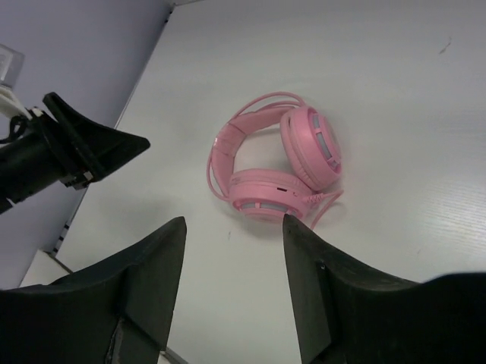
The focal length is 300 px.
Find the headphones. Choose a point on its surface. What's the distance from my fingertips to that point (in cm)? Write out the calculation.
Where the fingertips would meet: pixel (233, 223), depth ≈ 14.9 cm
Headphones: pixel (266, 195), depth ≈ 33.1 cm
Forward = object depth - fingertip depth = 33.1 - 14.9 = 18.2 cm
Right of the fingertips ≈ 2.9 cm
Down from the fingertips ≈ -0.7 cm
Total distance = √(forward² + right² + down²) = √(18.2² + 2.9² + (-0.7)²) = 18.4 cm
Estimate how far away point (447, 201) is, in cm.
32.5
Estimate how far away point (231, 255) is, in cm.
44.0
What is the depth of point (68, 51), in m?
0.667
